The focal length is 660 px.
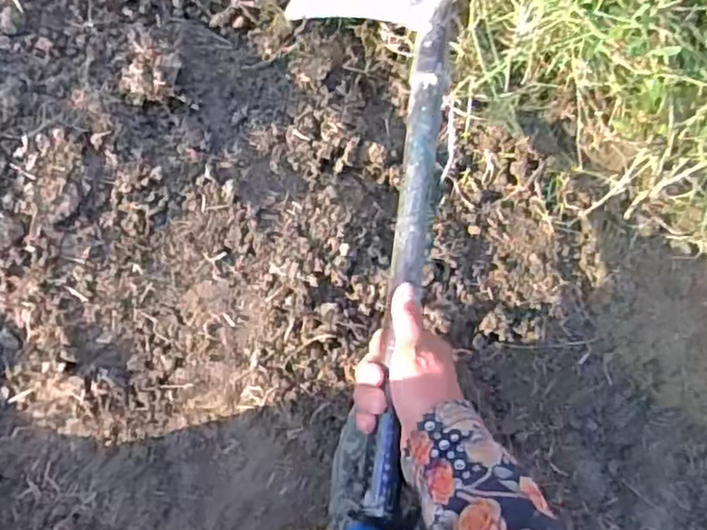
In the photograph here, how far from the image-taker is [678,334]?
68.9 centimetres

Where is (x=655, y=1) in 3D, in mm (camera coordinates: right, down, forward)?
(240, -211, 521)

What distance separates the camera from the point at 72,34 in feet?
1.813

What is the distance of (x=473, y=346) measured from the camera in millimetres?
619

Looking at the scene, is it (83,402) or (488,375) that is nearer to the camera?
(83,402)

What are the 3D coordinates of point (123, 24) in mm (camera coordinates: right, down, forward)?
(-205, -215, 574)

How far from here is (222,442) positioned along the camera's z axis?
536 millimetres

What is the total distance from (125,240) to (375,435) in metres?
0.255

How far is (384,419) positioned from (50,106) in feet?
1.175

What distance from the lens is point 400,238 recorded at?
0.517 meters

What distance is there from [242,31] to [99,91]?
0.164 metres

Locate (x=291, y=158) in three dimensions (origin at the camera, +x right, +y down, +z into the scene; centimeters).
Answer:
(-5.8, -9.8, 59.9)

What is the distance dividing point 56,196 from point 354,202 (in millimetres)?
254

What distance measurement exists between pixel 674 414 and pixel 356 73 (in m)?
0.455

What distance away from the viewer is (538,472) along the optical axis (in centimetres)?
58.3

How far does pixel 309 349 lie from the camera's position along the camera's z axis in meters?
0.557

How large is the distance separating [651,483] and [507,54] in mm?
411

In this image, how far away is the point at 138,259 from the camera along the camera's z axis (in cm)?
53.7

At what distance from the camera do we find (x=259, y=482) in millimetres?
543
